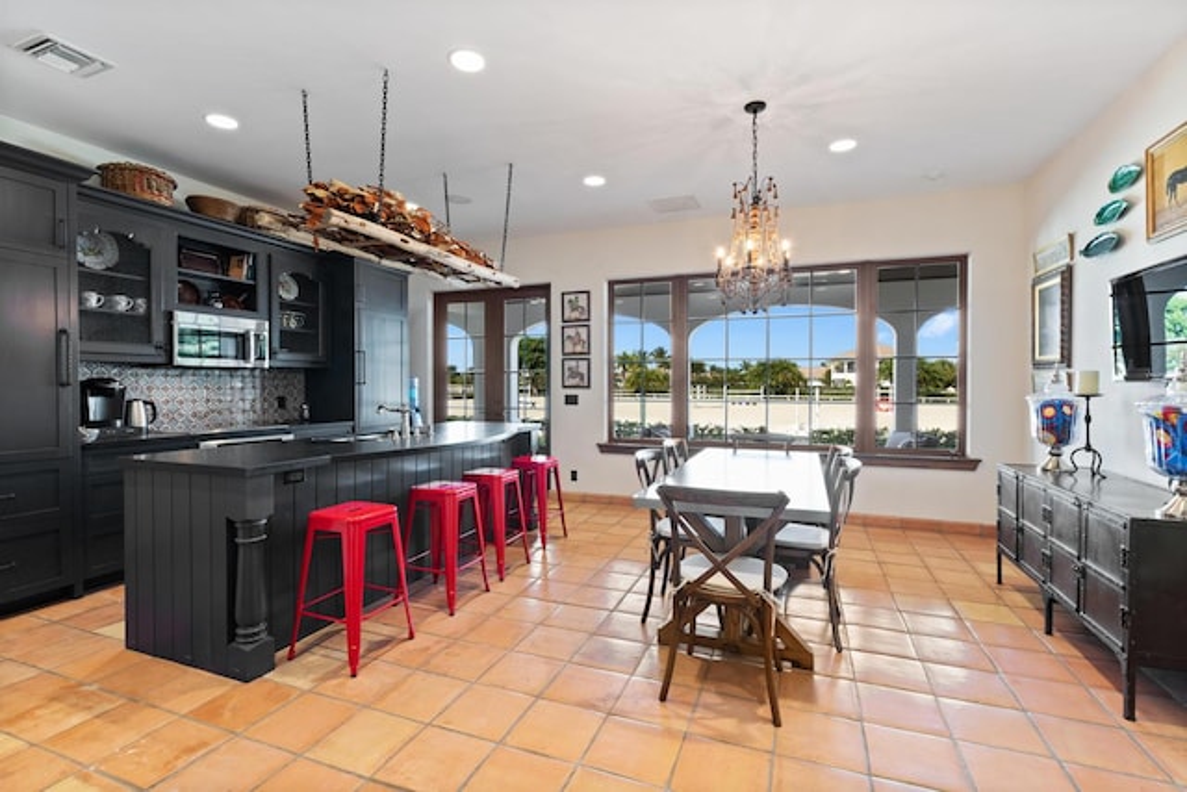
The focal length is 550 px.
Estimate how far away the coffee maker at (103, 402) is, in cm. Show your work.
Edges: (103, 376), (103, 428)
Real span ≈ 33.6 cm
Span in pixels = 428 − 376 = 52 px
Depth = focal length × real span ÷ span in pixels = 550 × 33.6 ÷ 52 = 355.4 cm
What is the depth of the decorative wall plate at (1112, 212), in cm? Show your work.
Edges: (1093, 223), (1131, 202)
Real span ≈ 24.9 cm
Span in pixels = √((1131 − 1093)² + (223 − 202)²) = 43 px
Depth = focal length × real span ÷ span in pixels = 550 × 24.9 ÷ 43 = 318.5 cm
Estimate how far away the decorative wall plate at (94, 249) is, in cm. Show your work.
Edges: (75, 249), (118, 249)
Real span ≈ 28.3 cm
Span in pixels = 118 − 75 = 43 px
Depth = focal length × real span ÷ span in pixels = 550 × 28.3 ÷ 43 = 362.0 cm
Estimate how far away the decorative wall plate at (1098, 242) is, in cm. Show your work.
Edges: (1079, 253), (1122, 236)
Real span ≈ 27.1 cm
Span in pixels = √((1122 − 1079)² + (253 − 236)²) = 46 px
Depth = focal length × real span ÷ span in pixels = 550 × 27.1 ÷ 46 = 324.0 cm
